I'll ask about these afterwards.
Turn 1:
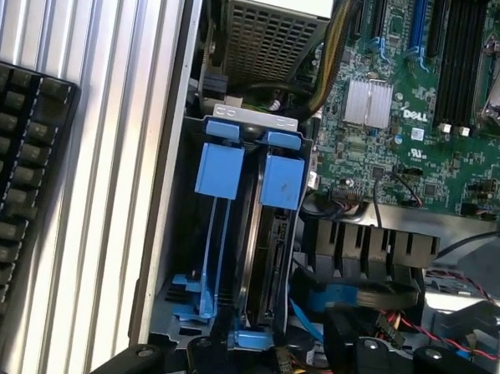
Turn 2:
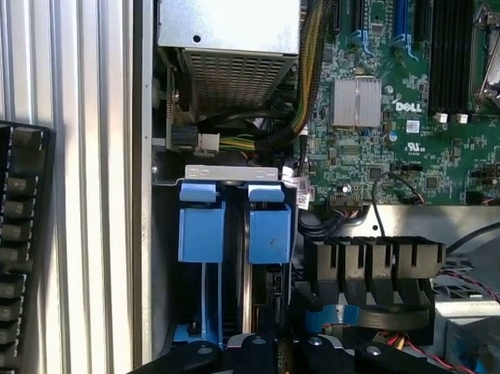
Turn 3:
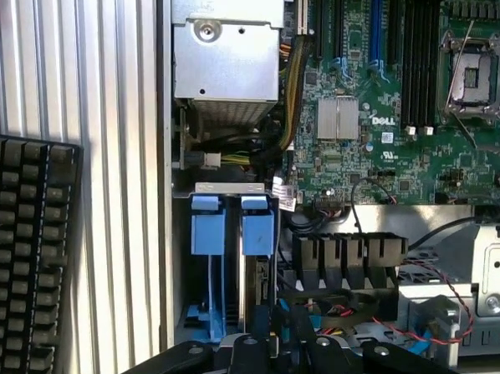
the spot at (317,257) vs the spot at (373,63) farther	spot at (373,63)
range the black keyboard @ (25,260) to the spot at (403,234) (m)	0.404
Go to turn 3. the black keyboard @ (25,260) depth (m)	0.319
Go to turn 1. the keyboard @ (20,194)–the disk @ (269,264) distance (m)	0.221
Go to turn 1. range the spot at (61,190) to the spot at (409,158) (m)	0.333
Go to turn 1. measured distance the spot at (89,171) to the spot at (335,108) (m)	0.238
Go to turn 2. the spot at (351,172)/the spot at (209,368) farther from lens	spot at (351,172)
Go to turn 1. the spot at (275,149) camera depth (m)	0.172
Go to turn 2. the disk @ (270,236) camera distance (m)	0.157
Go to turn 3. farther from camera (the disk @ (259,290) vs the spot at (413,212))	spot at (413,212)
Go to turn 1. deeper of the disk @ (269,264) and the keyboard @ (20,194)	keyboard
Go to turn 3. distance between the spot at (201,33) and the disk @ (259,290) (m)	0.165
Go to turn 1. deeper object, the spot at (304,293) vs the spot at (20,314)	spot at (20,314)
